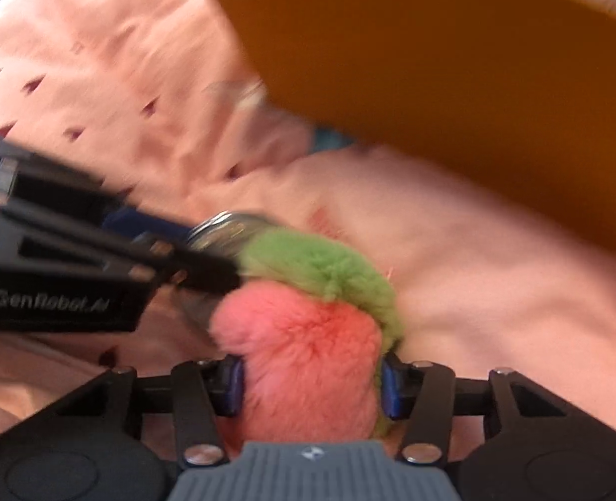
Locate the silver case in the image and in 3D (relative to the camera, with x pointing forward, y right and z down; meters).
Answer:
(225, 229), at (0.175, -0.039, -0.010)

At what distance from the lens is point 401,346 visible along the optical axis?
0.157 meters

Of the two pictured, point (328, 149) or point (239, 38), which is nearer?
point (239, 38)

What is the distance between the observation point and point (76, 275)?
0.080 m

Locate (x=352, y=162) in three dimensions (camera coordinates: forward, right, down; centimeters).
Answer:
(20.9, 2.5, -5.1)

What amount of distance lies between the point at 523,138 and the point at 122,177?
20.5 centimetres

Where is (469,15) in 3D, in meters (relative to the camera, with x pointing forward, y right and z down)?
(0.098, 0.053, -0.079)

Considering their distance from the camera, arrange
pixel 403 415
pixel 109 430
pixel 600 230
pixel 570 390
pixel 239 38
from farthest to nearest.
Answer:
1. pixel 239 38
2. pixel 600 230
3. pixel 570 390
4. pixel 403 415
5. pixel 109 430

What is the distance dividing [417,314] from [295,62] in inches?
5.53

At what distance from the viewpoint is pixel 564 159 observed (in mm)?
123

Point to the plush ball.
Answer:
(310, 356)

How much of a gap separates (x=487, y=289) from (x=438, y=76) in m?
0.090

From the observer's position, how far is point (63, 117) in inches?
7.02

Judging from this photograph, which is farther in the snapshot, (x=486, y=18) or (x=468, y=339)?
(x=468, y=339)

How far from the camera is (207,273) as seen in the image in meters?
0.151

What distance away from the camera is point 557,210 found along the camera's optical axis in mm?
150

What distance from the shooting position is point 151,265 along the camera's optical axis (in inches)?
4.65

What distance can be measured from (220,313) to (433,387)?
0.073 meters

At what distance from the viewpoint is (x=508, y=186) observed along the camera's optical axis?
0.162m
